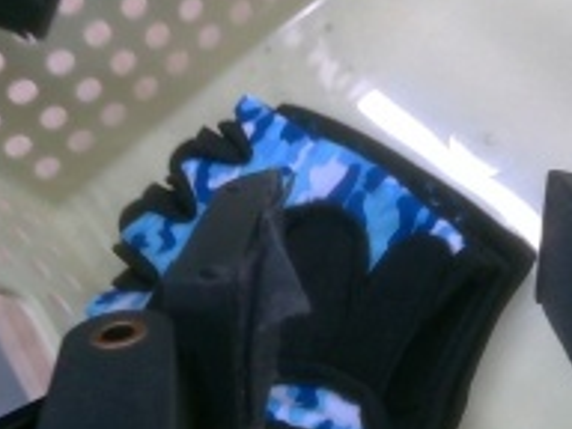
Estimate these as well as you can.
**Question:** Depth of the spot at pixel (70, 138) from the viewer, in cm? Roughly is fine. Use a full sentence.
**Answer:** The spot at pixel (70, 138) has a depth from the camera of 24 centimetres.

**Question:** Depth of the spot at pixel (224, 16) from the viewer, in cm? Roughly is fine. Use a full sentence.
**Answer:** The spot at pixel (224, 16) has a depth from the camera of 24 centimetres.

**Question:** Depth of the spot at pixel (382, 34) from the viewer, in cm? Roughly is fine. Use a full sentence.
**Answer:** The spot at pixel (382, 34) has a depth from the camera of 24 centimetres.

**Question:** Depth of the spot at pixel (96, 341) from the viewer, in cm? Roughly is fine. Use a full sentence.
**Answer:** The spot at pixel (96, 341) has a depth from the camera of 7 centimetres.

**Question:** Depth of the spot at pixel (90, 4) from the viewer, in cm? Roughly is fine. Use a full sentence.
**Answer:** The spot at pixel (90, 4) has a depth from the camera of 21 centimetres.

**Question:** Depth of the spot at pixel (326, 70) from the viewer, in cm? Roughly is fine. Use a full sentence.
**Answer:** The spot at pixel (326, 70) has a depth from the camera of 24 centimetres.

